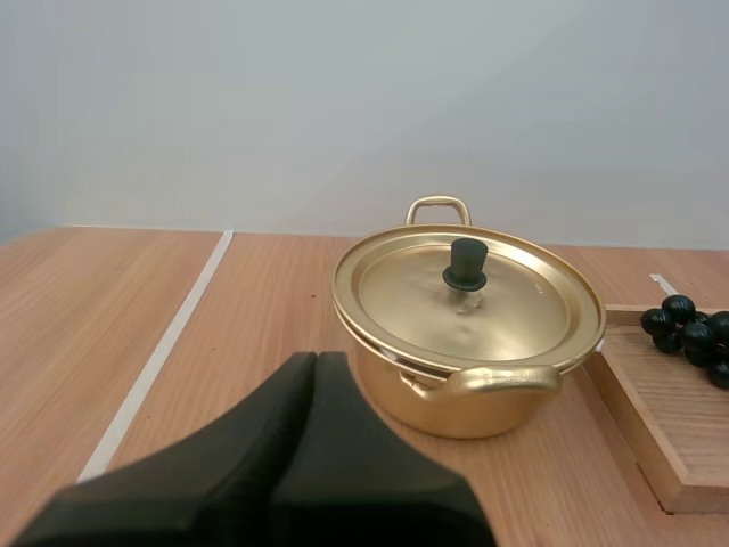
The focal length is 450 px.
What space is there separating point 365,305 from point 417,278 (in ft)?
0.143

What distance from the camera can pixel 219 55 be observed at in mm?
399

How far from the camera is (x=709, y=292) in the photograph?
1.402 ft

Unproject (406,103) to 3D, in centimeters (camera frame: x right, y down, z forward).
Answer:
(3.2, -16.1, 42.1)

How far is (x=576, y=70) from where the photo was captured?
1.320 feet

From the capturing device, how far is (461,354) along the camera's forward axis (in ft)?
0.774

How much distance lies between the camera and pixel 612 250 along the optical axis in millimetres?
494

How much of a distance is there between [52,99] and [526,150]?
0.464 meters

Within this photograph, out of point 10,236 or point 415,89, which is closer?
point 415,89

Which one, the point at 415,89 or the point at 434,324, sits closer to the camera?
the point at 434,324

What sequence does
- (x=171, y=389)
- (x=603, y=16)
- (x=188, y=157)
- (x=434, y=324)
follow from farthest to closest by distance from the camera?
1. (x=188, y=157)
2. (x=603, y=16)
3. (x=171, y=389)
4. (x=434, y=324)

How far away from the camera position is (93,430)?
0.265 m

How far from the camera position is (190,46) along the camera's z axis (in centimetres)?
39.5

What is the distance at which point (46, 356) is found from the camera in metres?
0.317

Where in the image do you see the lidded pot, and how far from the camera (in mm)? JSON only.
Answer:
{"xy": [467, 331], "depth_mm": 252}

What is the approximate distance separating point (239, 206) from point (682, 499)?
440 millimetres

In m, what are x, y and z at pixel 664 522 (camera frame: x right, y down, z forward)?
(0.155, 0.133, 0.233)

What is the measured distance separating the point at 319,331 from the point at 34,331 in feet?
0.723
